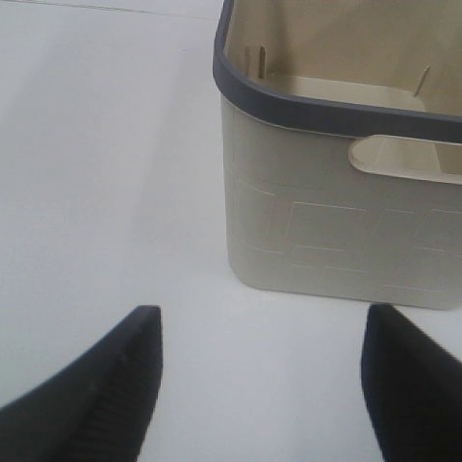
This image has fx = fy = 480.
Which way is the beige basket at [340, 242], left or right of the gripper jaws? Right.
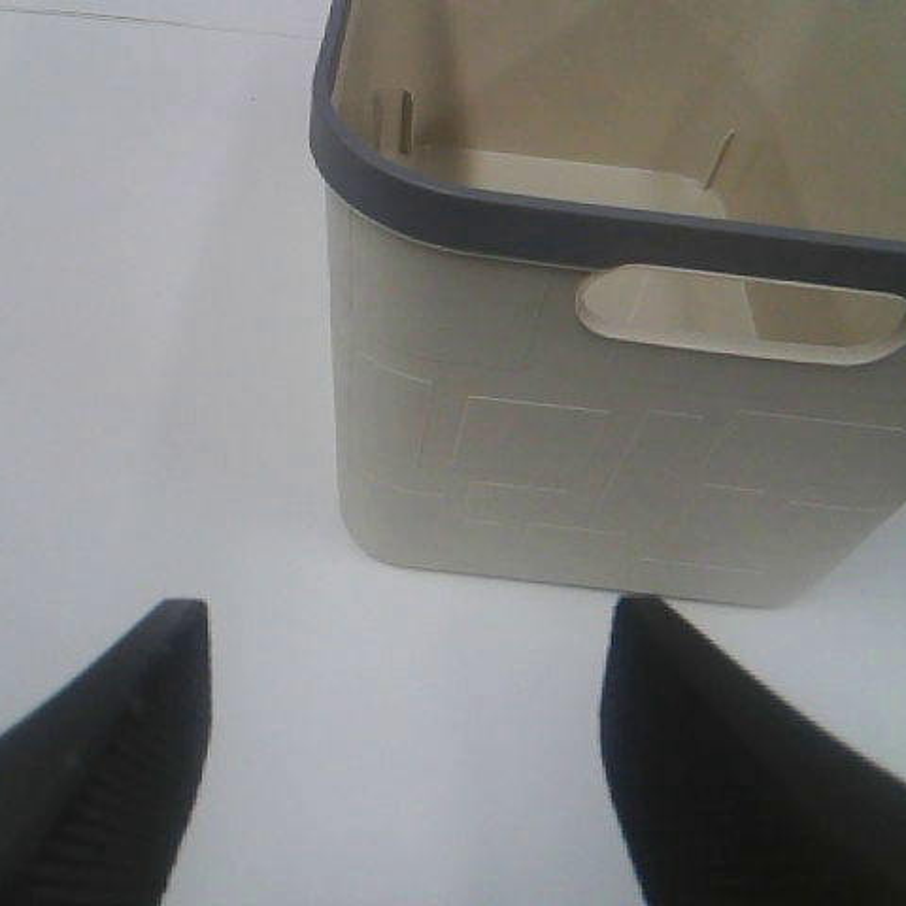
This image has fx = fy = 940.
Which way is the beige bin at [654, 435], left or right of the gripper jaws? Right.
